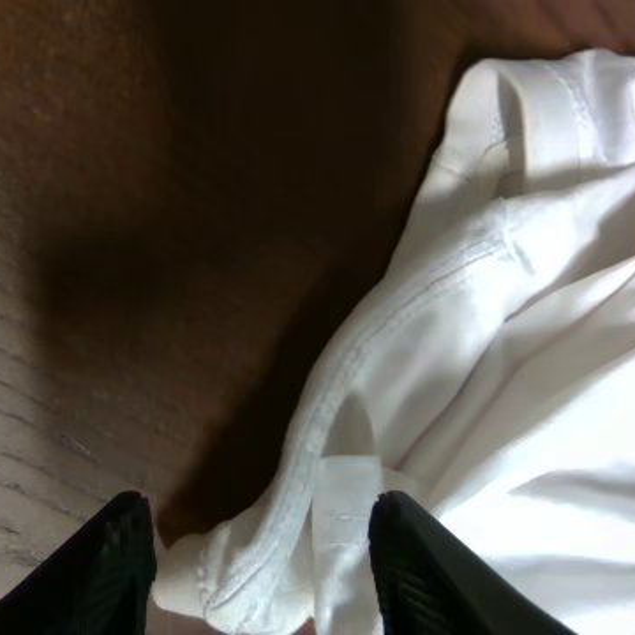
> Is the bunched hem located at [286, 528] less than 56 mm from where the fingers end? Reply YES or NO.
YES
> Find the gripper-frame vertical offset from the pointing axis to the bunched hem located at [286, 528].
21 mm down
